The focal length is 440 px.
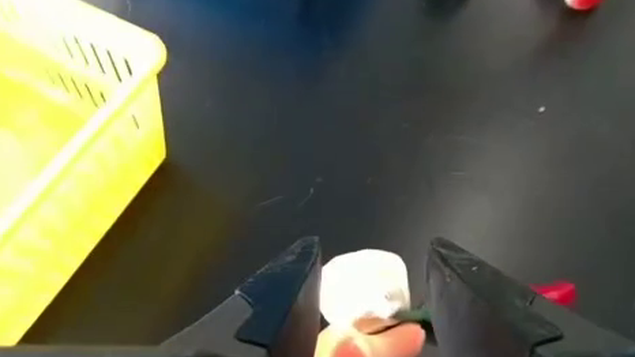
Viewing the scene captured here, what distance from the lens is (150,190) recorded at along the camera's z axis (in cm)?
16.9

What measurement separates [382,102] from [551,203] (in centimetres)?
7.8

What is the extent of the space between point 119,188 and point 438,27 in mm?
154

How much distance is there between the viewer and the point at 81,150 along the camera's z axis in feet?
0.394

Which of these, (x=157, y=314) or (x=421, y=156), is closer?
(x=157, y=314)

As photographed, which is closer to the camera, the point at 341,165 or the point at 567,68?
the point at 341,165

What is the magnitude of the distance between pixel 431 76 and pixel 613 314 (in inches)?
4.53

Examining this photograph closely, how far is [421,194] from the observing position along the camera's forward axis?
16.7 cm

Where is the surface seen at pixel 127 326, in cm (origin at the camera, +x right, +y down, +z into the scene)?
(-6.3, 4.9, 14.7)

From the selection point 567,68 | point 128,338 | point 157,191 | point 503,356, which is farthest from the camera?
point 567,68

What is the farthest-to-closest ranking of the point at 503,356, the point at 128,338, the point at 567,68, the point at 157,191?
the point at 567,68 → the point at 157,191 → the point at 128,338 → the point at 503,356

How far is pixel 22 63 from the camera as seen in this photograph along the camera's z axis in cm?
18.0

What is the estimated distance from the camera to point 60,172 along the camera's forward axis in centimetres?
11.7

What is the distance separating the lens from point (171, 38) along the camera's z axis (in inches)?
7.97

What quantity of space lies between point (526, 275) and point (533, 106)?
7.5 cm

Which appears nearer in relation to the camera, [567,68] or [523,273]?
[523,273]

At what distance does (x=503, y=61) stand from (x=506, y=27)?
0.071 feet

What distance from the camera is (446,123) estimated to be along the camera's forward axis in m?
0.181

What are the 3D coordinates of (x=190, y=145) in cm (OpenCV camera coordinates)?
(-5.0, -1.3, 17.8)

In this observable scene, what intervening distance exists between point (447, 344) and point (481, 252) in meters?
0.076

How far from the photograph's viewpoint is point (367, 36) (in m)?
0.203

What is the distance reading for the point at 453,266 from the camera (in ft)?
0.283

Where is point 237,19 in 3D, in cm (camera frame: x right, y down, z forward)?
(-3.7, -7.4, 20.8)
